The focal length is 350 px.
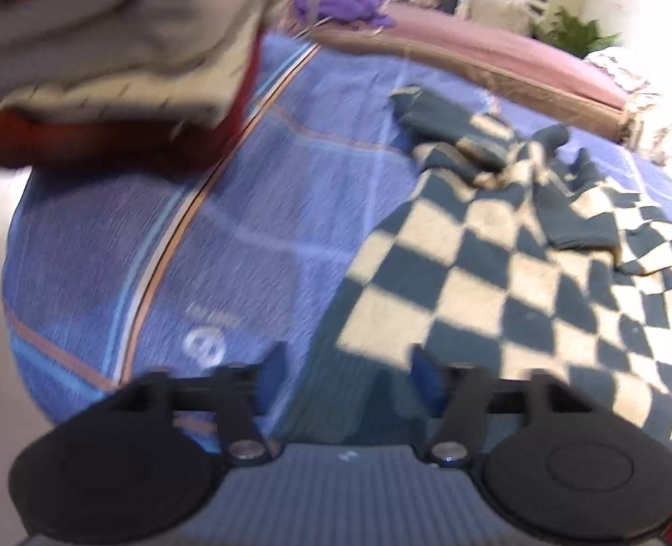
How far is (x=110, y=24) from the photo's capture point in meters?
0.138

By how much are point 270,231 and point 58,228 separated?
17.9cm

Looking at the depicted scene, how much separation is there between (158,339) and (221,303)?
0.052 metres

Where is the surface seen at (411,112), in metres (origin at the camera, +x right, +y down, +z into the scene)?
(0.083, -0.177, 0.347)

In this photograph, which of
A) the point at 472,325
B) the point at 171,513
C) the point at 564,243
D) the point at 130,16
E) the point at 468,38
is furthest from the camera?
the point at 468,38

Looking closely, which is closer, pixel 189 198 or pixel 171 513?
pixel 171 513

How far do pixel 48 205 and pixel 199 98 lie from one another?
0.167 metres

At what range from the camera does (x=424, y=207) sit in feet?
0.937

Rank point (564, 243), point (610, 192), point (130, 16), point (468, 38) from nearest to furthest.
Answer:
point (130, 16) → point (564, 243) → point (610, 192) → point (468, 38)

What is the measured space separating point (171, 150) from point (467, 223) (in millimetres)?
247

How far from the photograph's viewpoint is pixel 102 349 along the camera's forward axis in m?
0.181

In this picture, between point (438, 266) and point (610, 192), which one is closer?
point (438, 266)

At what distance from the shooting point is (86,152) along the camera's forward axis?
18.4cm

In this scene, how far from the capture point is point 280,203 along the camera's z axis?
30.1cm

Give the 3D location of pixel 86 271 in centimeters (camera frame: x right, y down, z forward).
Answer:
(-17.5, 0.0, 19.7)

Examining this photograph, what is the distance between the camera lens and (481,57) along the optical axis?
770mm

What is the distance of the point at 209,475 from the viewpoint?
2.01 inches

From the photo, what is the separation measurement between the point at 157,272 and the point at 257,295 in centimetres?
7.2

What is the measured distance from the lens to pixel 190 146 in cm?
21.0

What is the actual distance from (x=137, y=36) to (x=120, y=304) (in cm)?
17.2

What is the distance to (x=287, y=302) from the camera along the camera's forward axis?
9.49 inches

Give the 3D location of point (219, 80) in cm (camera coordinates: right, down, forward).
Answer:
(-7.4, -12.1, 18.5)
